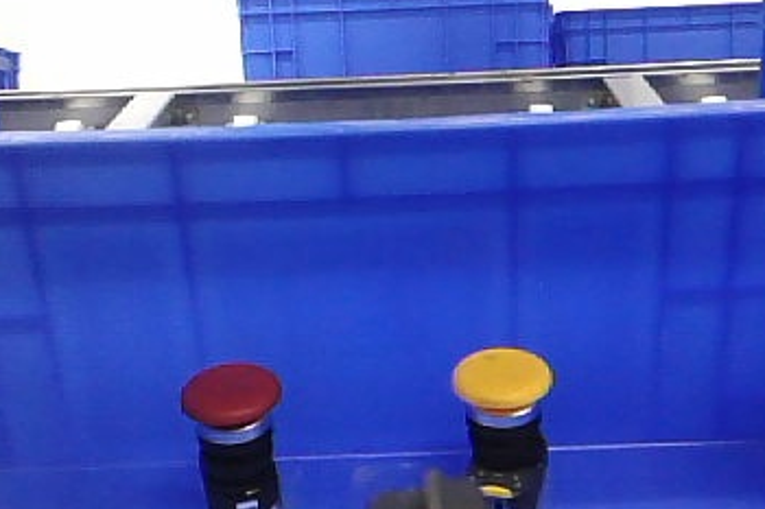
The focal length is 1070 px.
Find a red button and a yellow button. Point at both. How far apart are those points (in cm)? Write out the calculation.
Red button: pixel (232, 400), depth ≈ 41.1 cm
Yellow button: pixel (501, 381), depth ≈ 41.0 cm
Offset in the image plane ≈ 10.3 cm
Depth offset = 41.1 - 41.0 = 0.1 cm
Total distance = sqrt(offset in the image plane^2 + depth offset^2) = sqrt(10.3^2 + 0.1^2) = 10.3 cm
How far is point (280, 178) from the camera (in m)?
0.444
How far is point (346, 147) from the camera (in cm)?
43.9
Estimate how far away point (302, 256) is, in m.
0.458
